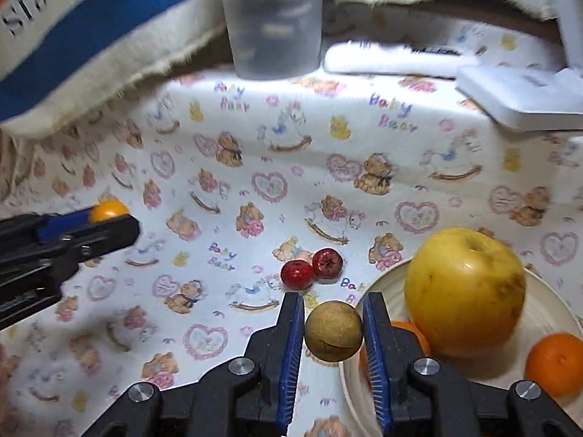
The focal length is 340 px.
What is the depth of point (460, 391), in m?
0.068
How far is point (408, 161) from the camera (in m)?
0.247
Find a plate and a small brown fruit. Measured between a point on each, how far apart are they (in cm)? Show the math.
Plate: at (574, 322), depth ≈ 21.1 cm
Small brown fruit: at (334, 331), depth ≈ 11.4 cm
Difference across the image ≈ 20.1 cm
Depth difference = 21.1 − 11.4 = 9.7 cm
Total distance = √(difference across the image² + depth difference²) = √(20.1² + 9.7²) = 22.3 cm
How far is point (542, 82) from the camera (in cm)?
21.5
